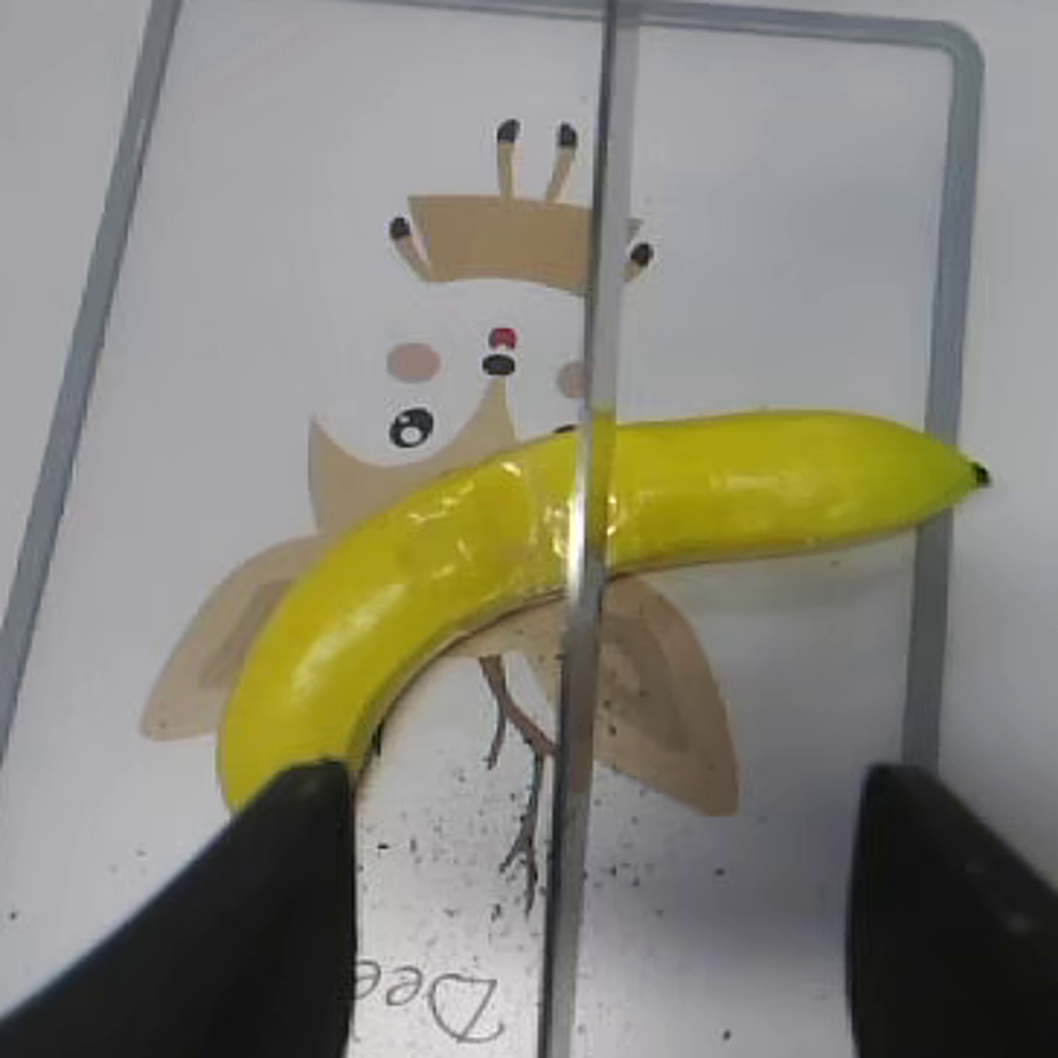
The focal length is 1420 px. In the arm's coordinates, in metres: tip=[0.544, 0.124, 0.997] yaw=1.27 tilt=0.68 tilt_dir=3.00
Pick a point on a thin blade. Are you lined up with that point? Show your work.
Thin blade: at (574, 777)
Where the gripper would land if it went straight down: (701, 924)
Gap right in the picture: about -0.029 m
Gap up in the picture: about 0.032 m
Picture right, in the arm's axes = (cos(yaw), sin(yaw)) = (cos(1.27), sin(1.27)) = (0.296, 0.955)
Picture up, in the arm's axes = (-sin(yaw), cos(yaw)) = (-0.955, 0.296)
Move = gap right * picture right + gap up * picture up = -0.029 * (0.296, 0.955) + 0.032 * (-0.955, 0.296) = (-0.039, -0.018) m
Target = tip + move = (0.544, 0.124) + (-0.039, -0.018) = (0.505, 0.106) m
Distance to move = sqrt((-0.039)^2 + (-0.018)^2) = 0.043 m
Lined up (within 0.02 m)? 0.043 >= 0.02, so no
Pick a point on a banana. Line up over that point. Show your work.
Banana: at (469, 550)
Where the gripper would land if it went straight down: (701, 924)
Gap right in the picture: about -0.048 m
Gap up in the picture: about 0.077 m
Picture right, in the arm's axes = (cos(yaw), sin(yaw)) = (cos(1.27), sin(1.27)) = (0.296, 0.955)
Picture up, in the arm's axes = (-sin(yaw), cos(yaw)) = (-0.955, 0.296)
Move = gap right * picture right + gap up * picture up = -0.048 * (0.296, 0.955) + 0.077 * (-0.955, 0.296) = (-0.088, -0.023) m
Target = tip + move = (0.544, 0.124) + (-0.088, -0.023) = (0.456, 0.101) m
Distance to move = sqrt((-0.088)^2 + (-0.023)^2) = 0.091 m
Lined up to begin with (within 0.02 m)? 0.091 >= 0.02, so no
